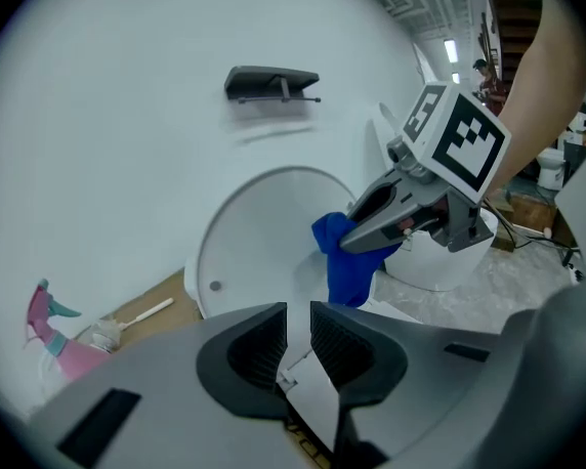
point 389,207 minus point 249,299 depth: -11cm
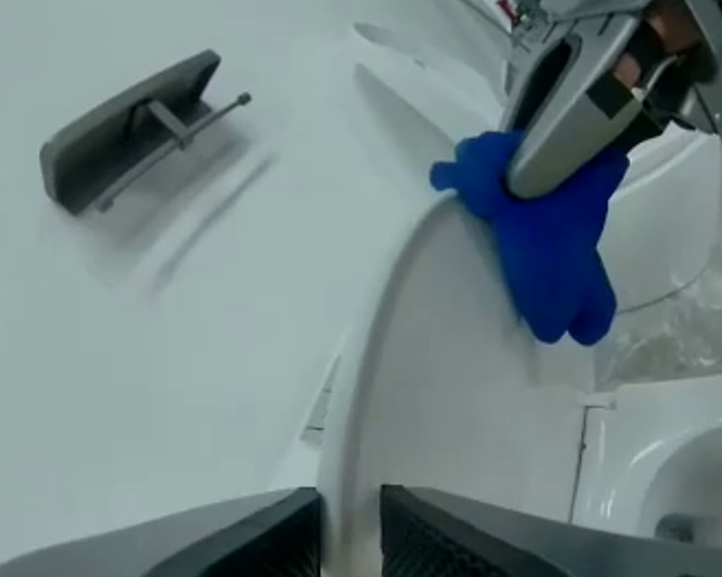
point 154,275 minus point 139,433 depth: 7cm
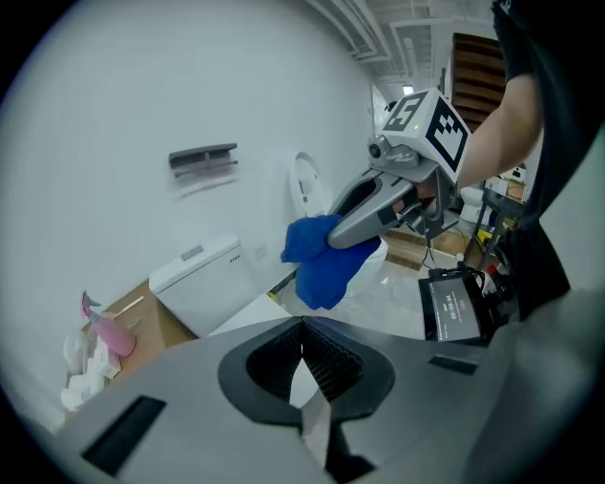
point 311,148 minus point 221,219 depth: 37cm
